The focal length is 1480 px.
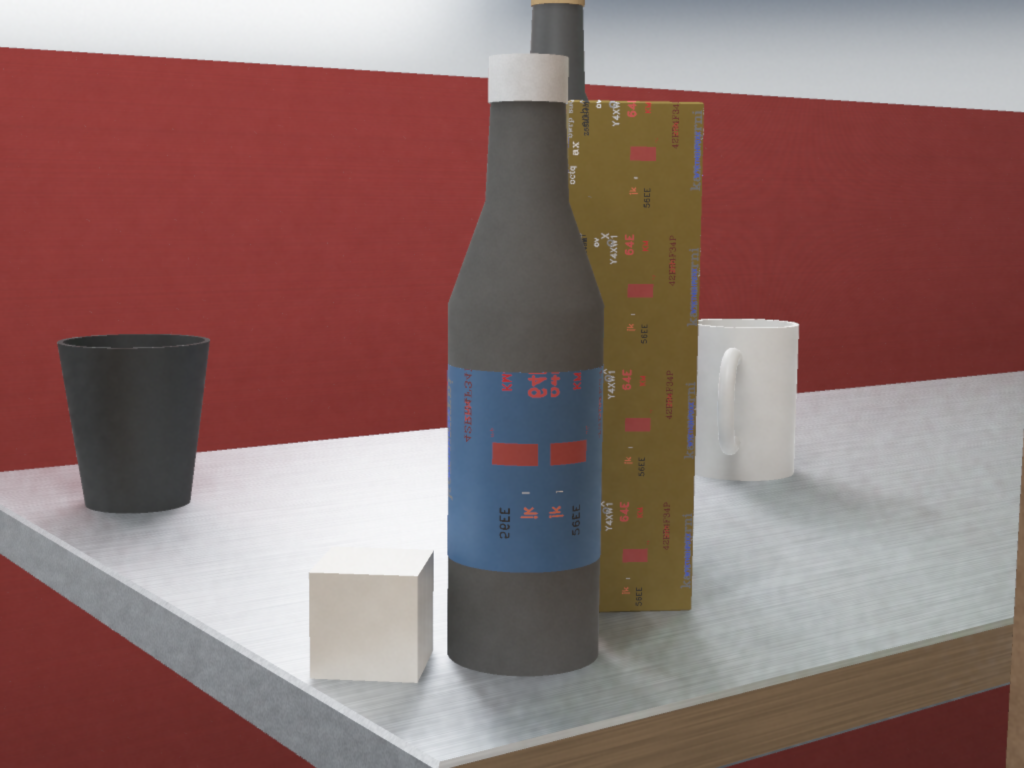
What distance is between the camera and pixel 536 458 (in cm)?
54.7

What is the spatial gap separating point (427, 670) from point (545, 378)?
0.121 m

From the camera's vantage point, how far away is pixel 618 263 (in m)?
0.624

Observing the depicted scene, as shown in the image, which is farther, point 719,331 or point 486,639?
point 719,331

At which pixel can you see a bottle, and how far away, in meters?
[525,399], 0.544 meters

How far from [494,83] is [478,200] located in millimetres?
870

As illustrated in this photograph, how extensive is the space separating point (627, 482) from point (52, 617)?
2.427 feet

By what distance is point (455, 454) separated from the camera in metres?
0.562

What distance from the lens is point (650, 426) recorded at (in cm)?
63.4

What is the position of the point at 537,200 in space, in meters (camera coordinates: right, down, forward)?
(0.009, -0.068, 0.549)

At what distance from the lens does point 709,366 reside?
94.5 cm

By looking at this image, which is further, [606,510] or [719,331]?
[719,331]

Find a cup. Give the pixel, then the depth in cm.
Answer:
(135, 417), 81.9 cm

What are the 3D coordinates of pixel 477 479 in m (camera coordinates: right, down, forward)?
(-0.013, 0.036, 0.553)

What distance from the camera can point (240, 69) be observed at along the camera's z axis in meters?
1.263

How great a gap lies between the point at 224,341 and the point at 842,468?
56.1 cm

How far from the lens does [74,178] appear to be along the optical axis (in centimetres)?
119.1

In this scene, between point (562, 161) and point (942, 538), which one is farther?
point (942, 538)

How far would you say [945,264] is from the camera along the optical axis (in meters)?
1.826
